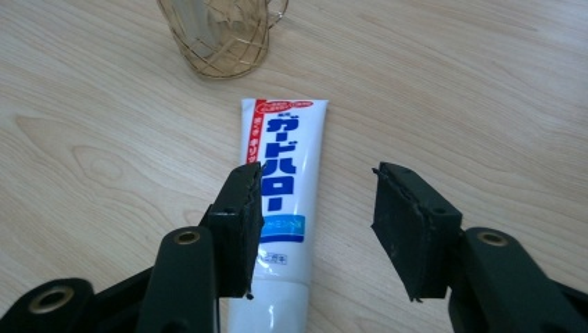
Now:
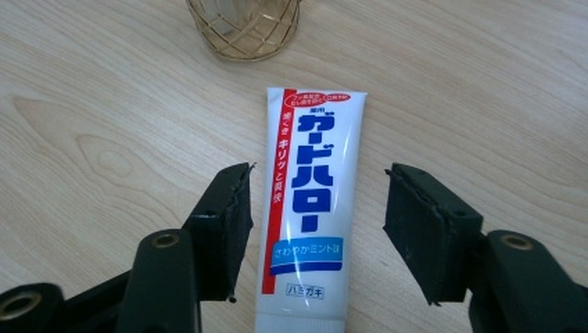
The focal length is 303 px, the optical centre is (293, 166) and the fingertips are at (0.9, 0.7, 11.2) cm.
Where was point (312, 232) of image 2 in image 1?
[277, 211]
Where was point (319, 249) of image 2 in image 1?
[283, 224]
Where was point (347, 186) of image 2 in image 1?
[309, 175]
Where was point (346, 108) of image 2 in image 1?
[309, 113]
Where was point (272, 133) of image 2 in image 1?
[245, 135]
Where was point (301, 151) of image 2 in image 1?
[269, 148]
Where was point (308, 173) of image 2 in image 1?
[275, 165]
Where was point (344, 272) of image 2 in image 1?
[306, 244]
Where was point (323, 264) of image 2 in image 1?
[286, 236]
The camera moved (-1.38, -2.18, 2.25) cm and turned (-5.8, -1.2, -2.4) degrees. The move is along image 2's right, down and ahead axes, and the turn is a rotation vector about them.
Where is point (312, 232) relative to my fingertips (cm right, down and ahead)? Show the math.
Match in image 1: (277, 211)
Lens distortion: small
Corrected for the turn = (277, 211) rotated by (5.8, 1.2, 2.4) degrees = (282, 179)
Disparity in y = 179 - 232 = -53 px
Pixels from centre = 179 - 166 = 13 px
Depth = (focal length * move down - pixels from centre * move ahead) / disparity = (303 * (-2.18) - 13 * 2.25) / (-53) = (-660.54 - 29.25) / (-53) = -689.79 / (-53) = 13.0 cm
Right of the camera = (x - centre x) * depth / focal length = (312 - 293) * 13.0 / 303 = 0.8 cm
Down from the camera = (y - centre y) * depth / focal length = (232 - 166) * 13.0 / 303 = 2.8 cm
Offset = (right, down, depth) - fingertips = (0.8, 2.8, 13.0) - (0.9, 0.7, 11.2) = (-0.1, 2.1, 1.8) cm
Would the fingertips close on that exact spot? no
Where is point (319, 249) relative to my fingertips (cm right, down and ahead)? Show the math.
Match in image 1: (283, 224)
Lens distortion: small
Corrected for the turn = (283, 224) rotated by (5.8, 1.2, 2.4) degrees = (288, 192)
Disparity in y = 192 - 249 = -57 px
Pixels from centre = 192 - 166 = 26 px
Depth = (focal length * move down - pixels from centre * move ahead) / disparity = (303 * (-2.18) - 26 * 2.25) / (-57) = (-660.54 - 58.5) / (-57) = -719.04 / (-57) = 12.6 cm
Right of the camera = (x - centre x) * depth / focal length = (319 - 293) * 12.6 / 303 = 1.1 cm
Down from the camera = (y - centre y) * depth / focal length = (249 - 166) * 12.6 / 303 = 3.5 cm
Offset = (right, down, depth) - fingertips = (1.1, 3.5, 12.6) - (0.9, 0.7, 11.2) = (0.2, 2.8, 1.4) cm
Would the fingertips close on that exact spot? no
